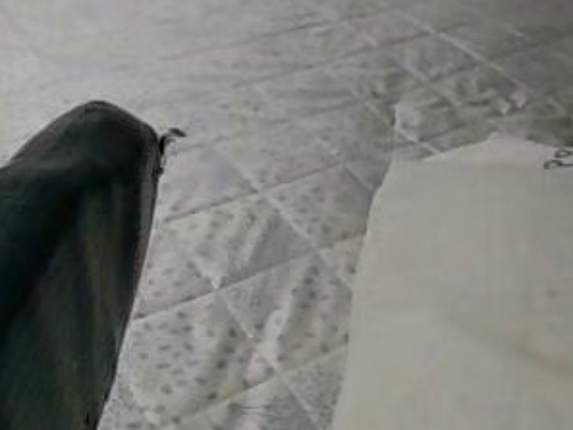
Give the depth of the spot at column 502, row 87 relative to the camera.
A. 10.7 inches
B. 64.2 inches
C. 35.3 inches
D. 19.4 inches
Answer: C. 35.3 inches
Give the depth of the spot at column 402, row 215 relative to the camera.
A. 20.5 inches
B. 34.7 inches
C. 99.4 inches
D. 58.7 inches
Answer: A. 20.5 inches
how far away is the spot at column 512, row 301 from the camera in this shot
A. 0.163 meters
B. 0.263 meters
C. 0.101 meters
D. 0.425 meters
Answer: D. 0.425 meters
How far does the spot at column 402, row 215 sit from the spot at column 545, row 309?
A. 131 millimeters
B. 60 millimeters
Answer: A. 131 millimeters
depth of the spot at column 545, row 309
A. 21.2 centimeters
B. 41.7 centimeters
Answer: B. 41.7 centimeters
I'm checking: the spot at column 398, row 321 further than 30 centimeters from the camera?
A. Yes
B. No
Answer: A. Yes
